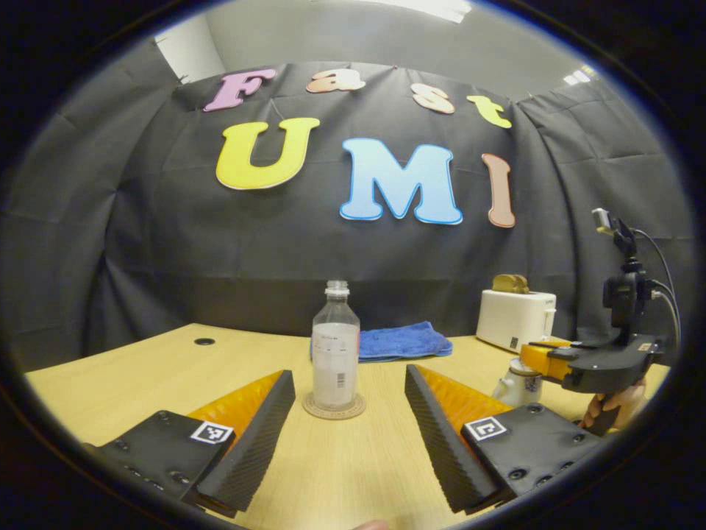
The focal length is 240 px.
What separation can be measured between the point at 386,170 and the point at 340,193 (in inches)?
6.81

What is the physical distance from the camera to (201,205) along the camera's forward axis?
0.65 m

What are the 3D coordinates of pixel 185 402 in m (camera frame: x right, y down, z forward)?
(-0.256, 0.241, 0.233)

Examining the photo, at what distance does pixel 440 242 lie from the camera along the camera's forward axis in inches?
26.89

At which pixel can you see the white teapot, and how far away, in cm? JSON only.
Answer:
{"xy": [515, 383], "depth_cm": 23.0}

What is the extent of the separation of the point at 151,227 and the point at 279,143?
59.7 cm

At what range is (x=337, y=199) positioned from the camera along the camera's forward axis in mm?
675

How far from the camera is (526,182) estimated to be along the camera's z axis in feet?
2.36

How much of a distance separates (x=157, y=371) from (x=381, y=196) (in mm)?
774

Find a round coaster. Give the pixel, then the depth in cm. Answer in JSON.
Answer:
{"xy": [333, 409], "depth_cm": 28.4}

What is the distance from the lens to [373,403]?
1.048ft

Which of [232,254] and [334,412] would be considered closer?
[334,412]

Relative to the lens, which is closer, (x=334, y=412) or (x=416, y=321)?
(x=334, y=412)

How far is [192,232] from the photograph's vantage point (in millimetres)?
649

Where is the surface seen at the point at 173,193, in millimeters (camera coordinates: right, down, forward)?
(-661, -310, 649)

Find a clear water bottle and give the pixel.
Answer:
(335, 353)

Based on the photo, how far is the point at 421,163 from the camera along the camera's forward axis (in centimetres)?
69.2

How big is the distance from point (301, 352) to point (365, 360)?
163 mm

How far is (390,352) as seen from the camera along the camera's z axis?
0.52 metres
